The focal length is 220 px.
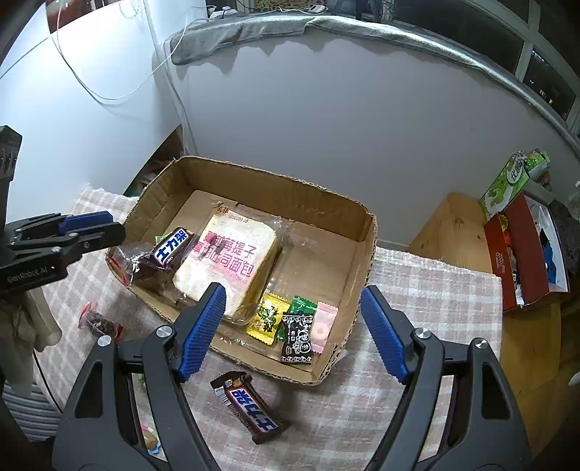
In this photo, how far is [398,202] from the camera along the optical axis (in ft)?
2.419

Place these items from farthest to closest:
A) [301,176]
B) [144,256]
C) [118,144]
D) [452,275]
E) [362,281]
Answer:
1. [301,176]
2. [118,144]
3. [452,275]
4. [144,256]
5. [362,281]

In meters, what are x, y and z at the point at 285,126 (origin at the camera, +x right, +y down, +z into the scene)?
(-0.018, -0.299, 0.605)

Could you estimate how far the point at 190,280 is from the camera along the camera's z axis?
0.658ft

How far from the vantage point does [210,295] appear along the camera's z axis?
99 mm

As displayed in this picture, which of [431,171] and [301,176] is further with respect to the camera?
[301,176]

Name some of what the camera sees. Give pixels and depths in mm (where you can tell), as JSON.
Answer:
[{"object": "open cardboard box", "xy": [276, 181], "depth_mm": 236}, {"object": "wooden stand", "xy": [457, 232], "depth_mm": 541}, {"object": "red-wrapped dark sweet", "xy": [100, 324]}, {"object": "red carton", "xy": [521, 254]}, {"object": "green carton", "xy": [507, 185]}]

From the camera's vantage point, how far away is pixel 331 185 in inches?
30.10

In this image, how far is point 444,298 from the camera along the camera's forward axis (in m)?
0.211

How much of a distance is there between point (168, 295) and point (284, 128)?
55.6cm

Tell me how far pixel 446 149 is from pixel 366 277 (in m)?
0.575

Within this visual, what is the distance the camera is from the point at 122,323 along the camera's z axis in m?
0.205

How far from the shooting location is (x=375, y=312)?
0.306 ft

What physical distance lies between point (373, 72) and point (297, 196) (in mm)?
413

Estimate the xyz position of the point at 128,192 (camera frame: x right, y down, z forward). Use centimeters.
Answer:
(-55.8, -12.5, 61.2)

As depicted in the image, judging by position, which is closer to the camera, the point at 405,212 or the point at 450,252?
the point at 450,252

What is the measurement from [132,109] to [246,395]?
0.688m

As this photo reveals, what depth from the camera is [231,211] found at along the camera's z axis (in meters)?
0.235
